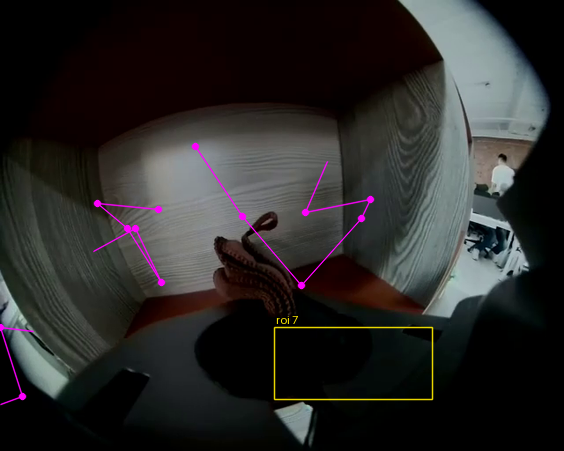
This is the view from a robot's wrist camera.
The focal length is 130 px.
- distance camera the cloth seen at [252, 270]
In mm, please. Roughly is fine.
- The depth is 84 millimetres.
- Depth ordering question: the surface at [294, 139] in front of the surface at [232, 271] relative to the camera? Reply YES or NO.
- NO.
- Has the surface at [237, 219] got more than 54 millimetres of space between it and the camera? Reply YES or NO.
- YES.
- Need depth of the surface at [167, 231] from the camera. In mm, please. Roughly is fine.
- 114 millimetres.
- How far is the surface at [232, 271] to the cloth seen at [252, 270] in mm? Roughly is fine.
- Estimated: 15 millimetres.
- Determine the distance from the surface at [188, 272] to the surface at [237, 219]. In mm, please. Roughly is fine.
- I get 87 millimetres.
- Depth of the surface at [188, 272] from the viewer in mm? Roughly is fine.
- Looks like 131 millimetres.
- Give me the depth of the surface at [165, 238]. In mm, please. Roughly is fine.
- Around 115 millimetres.
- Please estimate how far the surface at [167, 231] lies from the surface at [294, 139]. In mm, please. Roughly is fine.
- Best guess: 169 millimetres.
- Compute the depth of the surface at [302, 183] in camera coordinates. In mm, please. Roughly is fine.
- Roughly 147 millimetres from the viewpoint.
